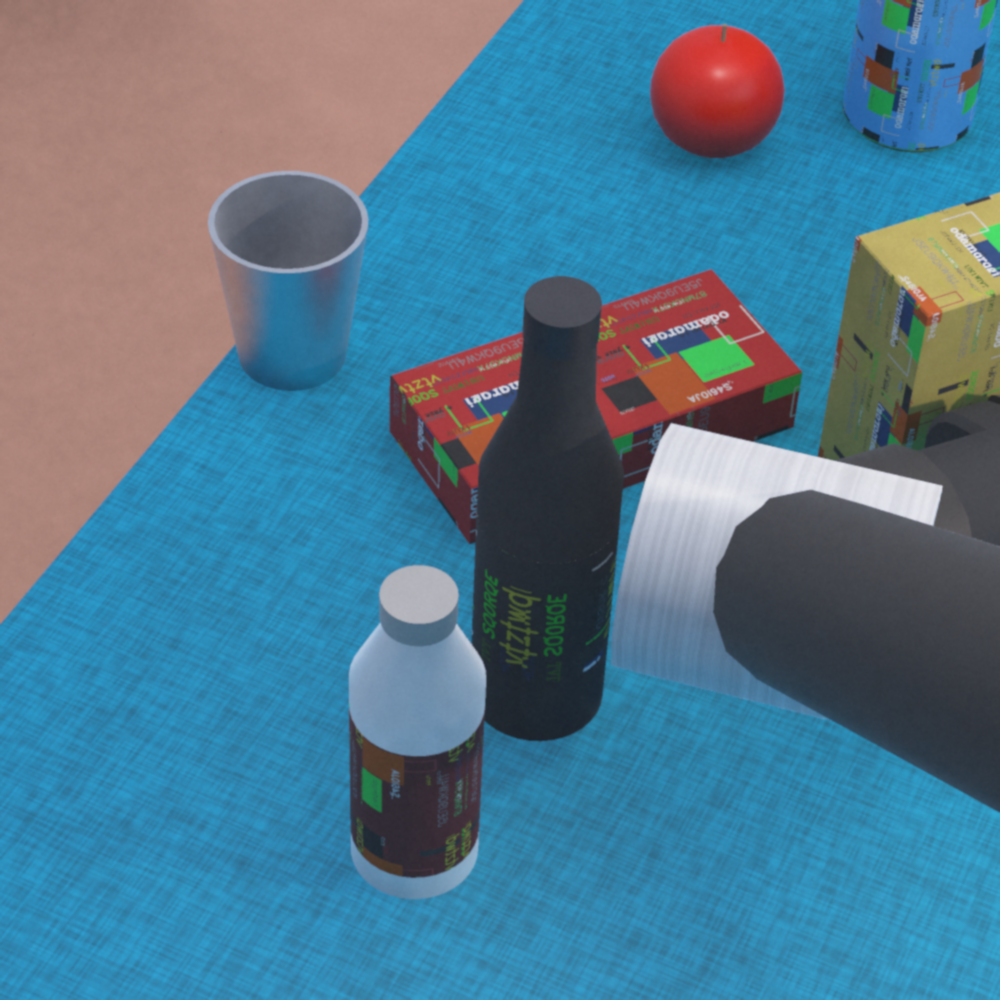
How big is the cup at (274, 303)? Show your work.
Real span ≈ 10.7 cm
Endpoints: (261, 384), (296, 171)
Span in pixels = √((296 − 261)² + (384 − 171)²) = 216 px
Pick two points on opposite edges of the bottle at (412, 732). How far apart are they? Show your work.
Real span ≈ 5.3 cm
Endpoints: (349, 732), (483, 732)
Span in pixels = 483 − 349 = 134 px
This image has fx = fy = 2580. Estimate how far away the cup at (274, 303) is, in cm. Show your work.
Distance from the camera = focal length × real span ÷ span in pixels = 2580 × 10.7 ÷ 216 = 127.8 cm
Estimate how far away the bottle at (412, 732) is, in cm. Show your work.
Distance from the camera = focal length × real span ÷ span in pixels = 2580 × 5.3 ÷ 134 = 102.0 cm
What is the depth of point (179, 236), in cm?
277.4
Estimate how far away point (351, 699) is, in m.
1.011
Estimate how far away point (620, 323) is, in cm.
127.3
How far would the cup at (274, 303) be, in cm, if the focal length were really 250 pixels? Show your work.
Distance from the camera = focal length × real span ÷ span in pixels = 250 × 10.7 ÷ 216 = 12.4 cm
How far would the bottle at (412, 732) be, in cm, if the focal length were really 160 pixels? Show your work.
Distance from the camera = focal length × real span ÷ span in pixels = 160 × 5.3 ÷ 134 = 6.3 cm
